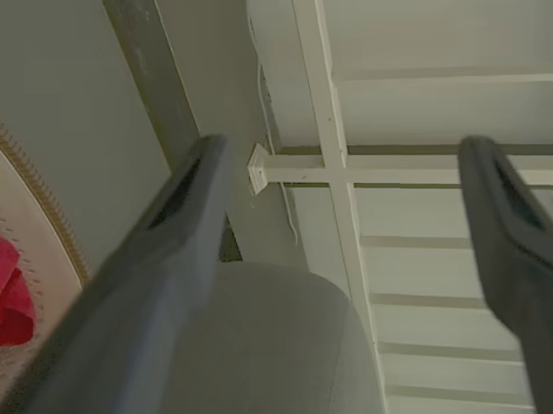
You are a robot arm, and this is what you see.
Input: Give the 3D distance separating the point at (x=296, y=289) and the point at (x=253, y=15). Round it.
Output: Roughly 56 cm
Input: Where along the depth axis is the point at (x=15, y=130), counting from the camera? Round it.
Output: Roughly 63 cm
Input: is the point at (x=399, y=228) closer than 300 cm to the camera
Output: Yes
